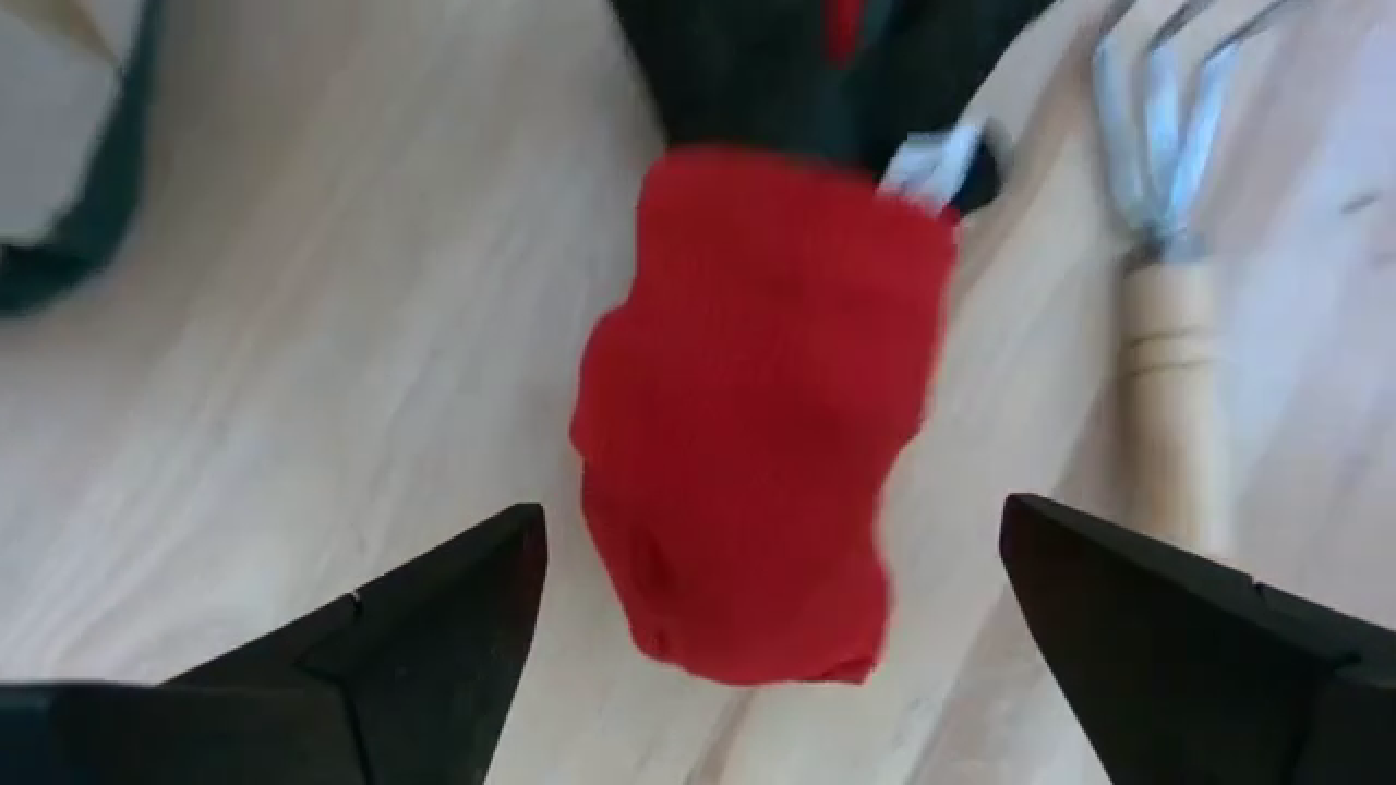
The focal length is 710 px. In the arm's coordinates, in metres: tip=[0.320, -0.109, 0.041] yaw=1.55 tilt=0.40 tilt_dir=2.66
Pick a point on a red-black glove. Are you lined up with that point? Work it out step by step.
Red-black glove: at (751, 415)
Going straight down, the gripper lands at: (764, 520)
Error right in the picture ≈ -0.002 m
Error up in the picture ≈ 0.016 m
Picture right, in the arm's axes = (cos(yaw), sin(yaw)) = (cos(1.55), sin(1.55)) = (0.021, 1.000)
Picture up, in the arm's axes = (-sin(yaw), cos(yaw)) = (-1.000, 0.021)
Move = error right × picture right + error up × picture up = -0.002 × (0.021, 1.000) + 0.016 × (-1.000, 0.021) = (-0.016, -0.002) m
Goal = tip + move = (0.320, -0.109) + (-0.016, -0.002) = (0.304, -0.111) m
Length of the move = √((-0.016)² + (-0.002)²) = 0.016 m
Lined up (within 0.02 m)? 0.016 < 0.02, so yes
